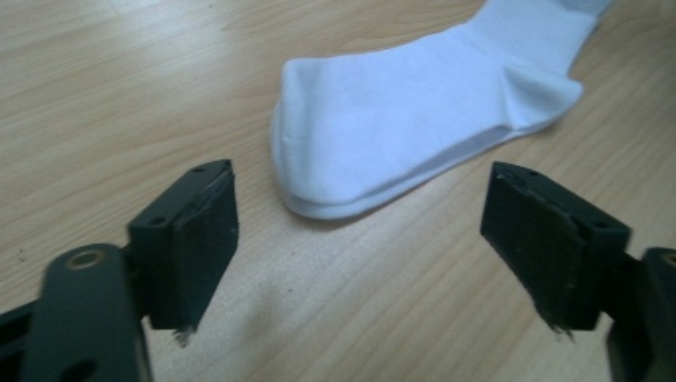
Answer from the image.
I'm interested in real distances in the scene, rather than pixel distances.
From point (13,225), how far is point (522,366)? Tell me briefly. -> ~221 mm
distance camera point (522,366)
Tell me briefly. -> 139 mm.
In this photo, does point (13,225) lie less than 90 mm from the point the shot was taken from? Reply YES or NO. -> NO.
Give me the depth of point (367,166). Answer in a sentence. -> I'd estimate 168 mm.
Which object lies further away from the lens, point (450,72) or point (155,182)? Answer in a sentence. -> I'd go with point (450,72).
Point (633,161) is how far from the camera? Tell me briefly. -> Estimated at 197 mm.
